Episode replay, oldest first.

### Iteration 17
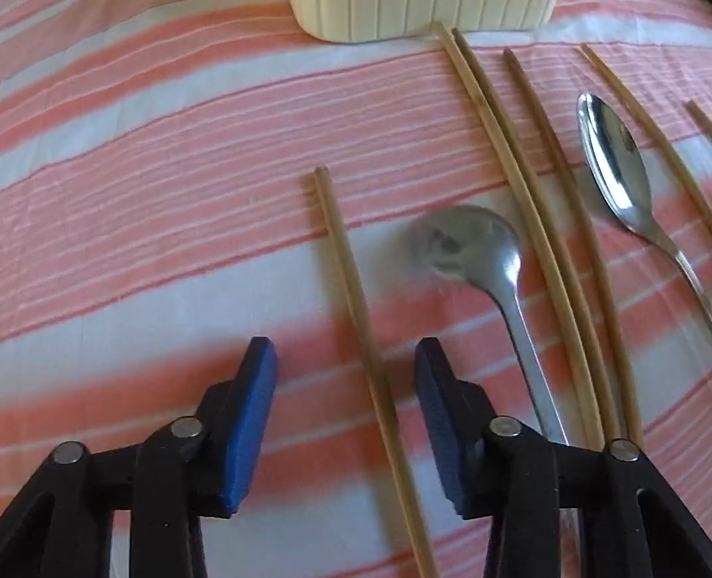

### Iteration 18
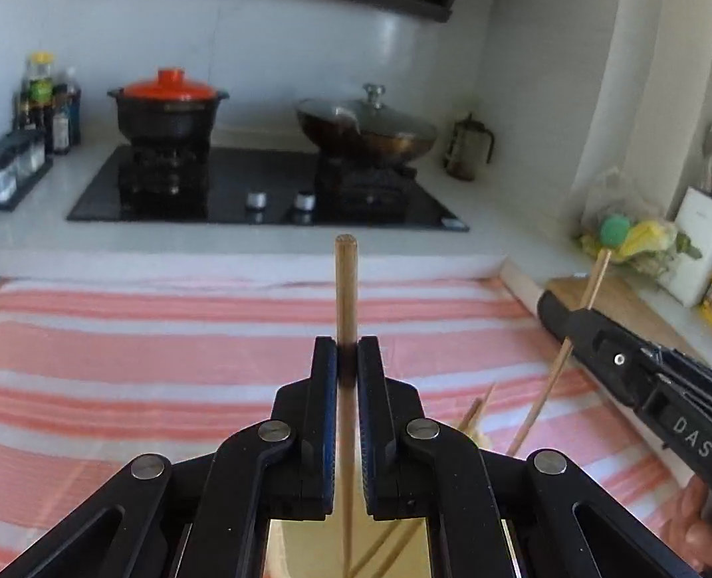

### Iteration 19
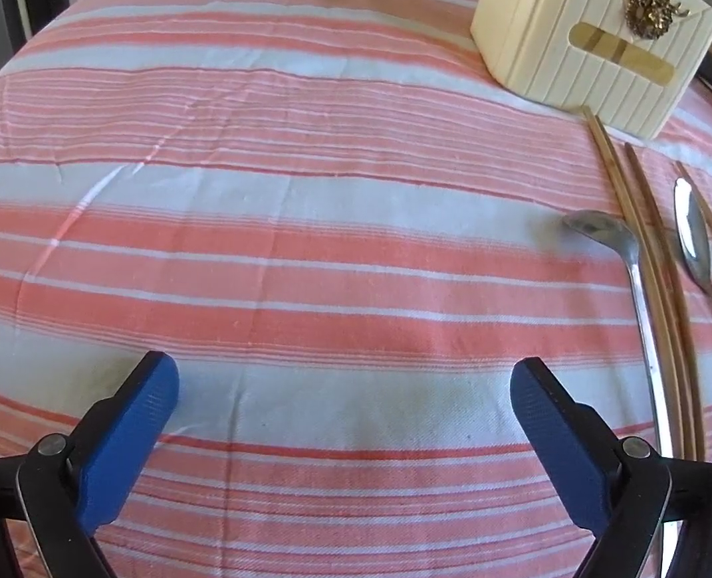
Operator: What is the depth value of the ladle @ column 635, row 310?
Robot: Close to 15.4 cm.
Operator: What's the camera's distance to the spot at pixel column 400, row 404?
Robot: Maybe 11.9 cm.
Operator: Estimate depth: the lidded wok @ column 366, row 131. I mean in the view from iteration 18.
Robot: It's about 70.7 cm away.
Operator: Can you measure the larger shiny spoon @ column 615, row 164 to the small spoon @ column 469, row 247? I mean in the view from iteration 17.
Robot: About 8.1 cm, straight-line.
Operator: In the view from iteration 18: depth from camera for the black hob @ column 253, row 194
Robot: I'd say 67.8 cm.
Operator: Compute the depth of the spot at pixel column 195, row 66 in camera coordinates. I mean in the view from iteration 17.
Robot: Approximately 17.2 cm.
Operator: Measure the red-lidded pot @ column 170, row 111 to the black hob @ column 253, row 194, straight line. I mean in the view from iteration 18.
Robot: About 22.2 cm apart.
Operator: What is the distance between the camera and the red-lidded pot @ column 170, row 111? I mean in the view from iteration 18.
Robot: Approximately 63.0 cm.
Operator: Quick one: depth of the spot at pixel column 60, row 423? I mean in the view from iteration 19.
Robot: Roughly 9.5 cm from the viewpoint.
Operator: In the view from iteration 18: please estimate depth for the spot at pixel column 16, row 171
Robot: Close to 54.1 cm.
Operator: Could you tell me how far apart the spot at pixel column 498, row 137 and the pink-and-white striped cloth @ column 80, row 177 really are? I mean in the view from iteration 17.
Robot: About 18.3 cm apart.
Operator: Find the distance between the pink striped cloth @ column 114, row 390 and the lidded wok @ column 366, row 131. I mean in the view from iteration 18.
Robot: Around 58.8 cm, point to point.
